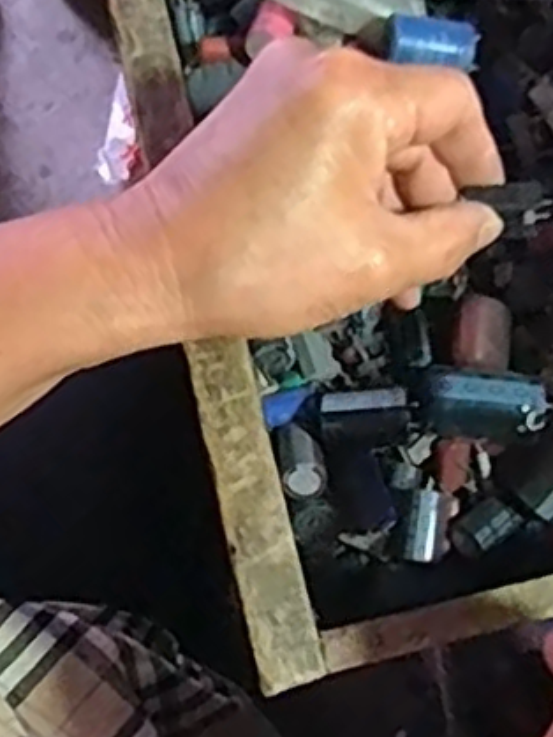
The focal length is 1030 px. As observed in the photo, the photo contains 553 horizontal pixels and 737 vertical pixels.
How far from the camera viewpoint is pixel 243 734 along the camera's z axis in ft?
1.796

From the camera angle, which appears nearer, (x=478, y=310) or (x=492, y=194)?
(x=492, y=194)

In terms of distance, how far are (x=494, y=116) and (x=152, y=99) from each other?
0.137 m

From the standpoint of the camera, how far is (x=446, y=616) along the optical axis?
31.4cm

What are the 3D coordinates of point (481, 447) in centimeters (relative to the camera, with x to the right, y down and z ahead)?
(7.7, 3.0, 38.4)

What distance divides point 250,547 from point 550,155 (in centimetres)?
20.1

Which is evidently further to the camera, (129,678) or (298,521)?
(129,678)

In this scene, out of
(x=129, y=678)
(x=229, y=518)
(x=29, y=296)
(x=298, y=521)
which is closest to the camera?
(x=29, y=296)

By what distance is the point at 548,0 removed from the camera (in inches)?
15.24

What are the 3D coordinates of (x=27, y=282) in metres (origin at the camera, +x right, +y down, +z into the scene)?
(-0.069, -0.024, 0.287)

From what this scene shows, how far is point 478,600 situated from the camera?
0.316 metres

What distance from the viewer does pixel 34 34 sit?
1188mm

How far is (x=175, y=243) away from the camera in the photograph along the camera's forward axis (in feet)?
0.934

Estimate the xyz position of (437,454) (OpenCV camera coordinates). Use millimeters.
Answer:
(60, 32, 381)

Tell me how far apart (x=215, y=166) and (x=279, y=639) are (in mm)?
139

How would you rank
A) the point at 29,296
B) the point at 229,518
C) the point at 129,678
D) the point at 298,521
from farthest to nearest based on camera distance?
the point at 129,678
the point at 298,521
the point at 229,518
the point at 29,296

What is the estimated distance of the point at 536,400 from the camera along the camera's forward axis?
0.363 metres

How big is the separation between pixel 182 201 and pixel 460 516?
0.164 m

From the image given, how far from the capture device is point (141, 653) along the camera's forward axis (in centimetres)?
49.3

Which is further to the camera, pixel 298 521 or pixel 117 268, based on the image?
pixel 298 521

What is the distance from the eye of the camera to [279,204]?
0.280m

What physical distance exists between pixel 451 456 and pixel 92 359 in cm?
14.8

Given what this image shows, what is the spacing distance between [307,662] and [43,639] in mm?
199
